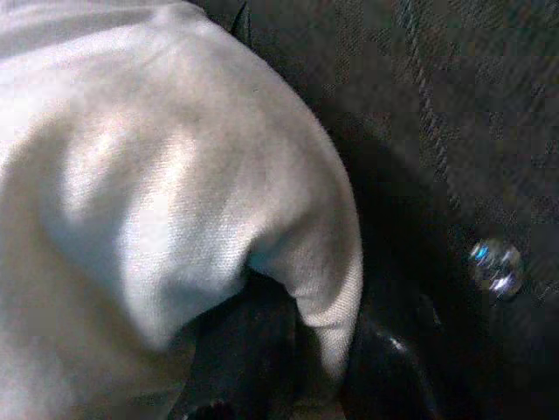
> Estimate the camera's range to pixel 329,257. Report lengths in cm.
6.1 centimetres
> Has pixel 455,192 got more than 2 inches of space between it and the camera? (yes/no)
yes
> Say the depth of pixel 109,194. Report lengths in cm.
5.6 centimetres
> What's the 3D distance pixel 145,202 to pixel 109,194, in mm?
6 millimetres
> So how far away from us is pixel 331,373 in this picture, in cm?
6.6 centimetres
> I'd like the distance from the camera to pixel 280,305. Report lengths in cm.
6.2 centimetres
